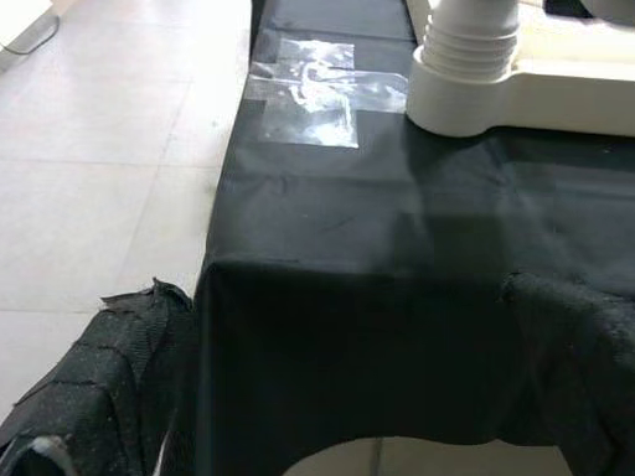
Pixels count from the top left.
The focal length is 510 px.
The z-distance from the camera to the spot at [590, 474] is 7 centimetres.
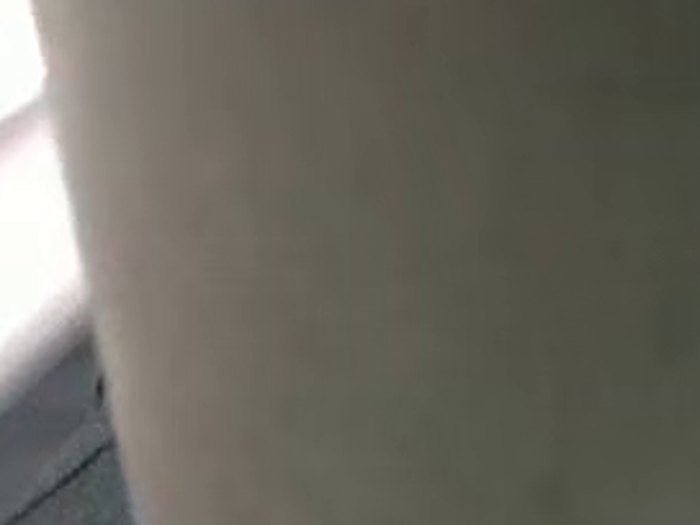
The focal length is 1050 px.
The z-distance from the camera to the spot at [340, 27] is 4 centimetres.
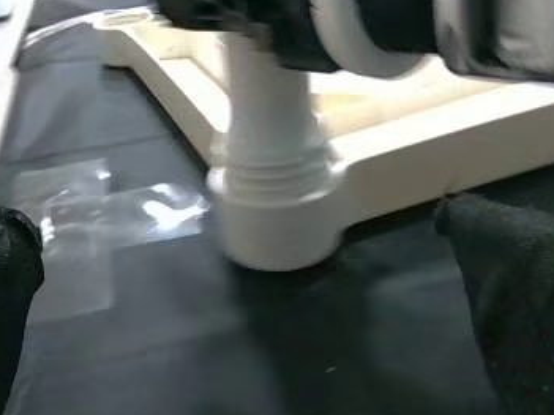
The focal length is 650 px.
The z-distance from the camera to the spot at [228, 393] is 23 centimetres.
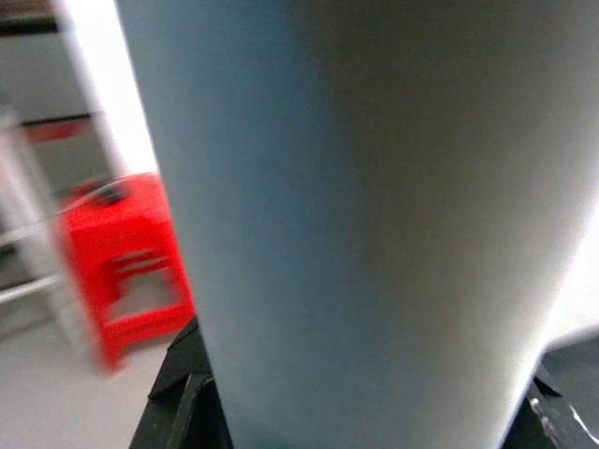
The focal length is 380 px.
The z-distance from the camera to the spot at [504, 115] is 4 centimetres.
